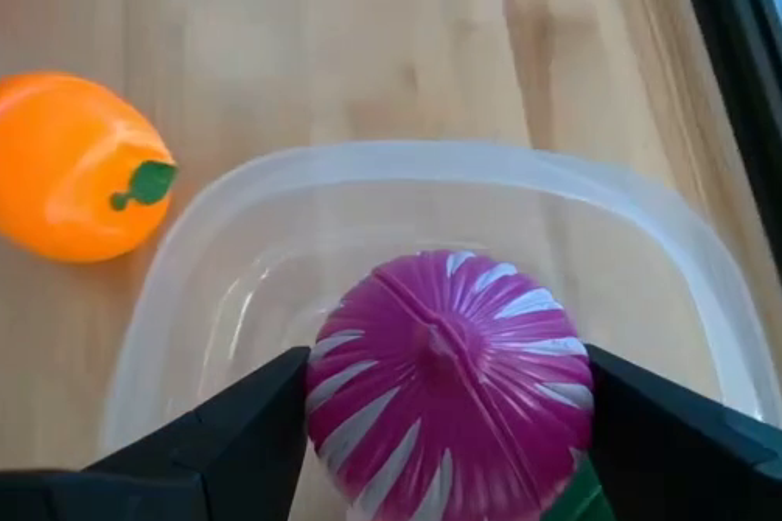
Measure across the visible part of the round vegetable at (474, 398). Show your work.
Physical span ≈ 5.0 cm
Edge pixels: (307, 398), (593, 398)
Span in pixels = 593 − 307 = 286 px
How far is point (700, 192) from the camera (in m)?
0.207
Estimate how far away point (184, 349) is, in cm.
16.5
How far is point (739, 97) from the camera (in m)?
0.220
